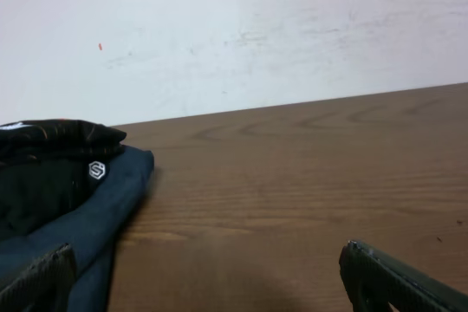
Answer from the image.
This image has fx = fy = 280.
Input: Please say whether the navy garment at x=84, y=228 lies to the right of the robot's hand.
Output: Nope
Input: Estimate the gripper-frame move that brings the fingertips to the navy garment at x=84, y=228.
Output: 0.119 m left / 0.108 m down / 0.140 m forward
